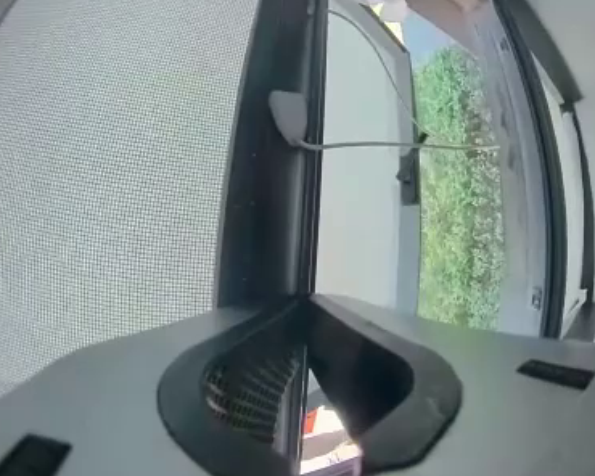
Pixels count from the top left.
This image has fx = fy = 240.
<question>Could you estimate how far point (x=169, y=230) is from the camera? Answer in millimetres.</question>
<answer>244mm.</answer>
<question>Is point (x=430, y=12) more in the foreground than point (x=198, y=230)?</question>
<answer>No.</answer>
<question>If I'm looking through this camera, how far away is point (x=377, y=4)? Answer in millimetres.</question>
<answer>344mm.</answer>
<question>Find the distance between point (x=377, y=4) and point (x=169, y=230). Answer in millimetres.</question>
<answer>578mm.</answer>
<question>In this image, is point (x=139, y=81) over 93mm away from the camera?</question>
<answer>Yes.</answer>
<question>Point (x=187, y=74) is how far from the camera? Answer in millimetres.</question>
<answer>229mm.</answer>
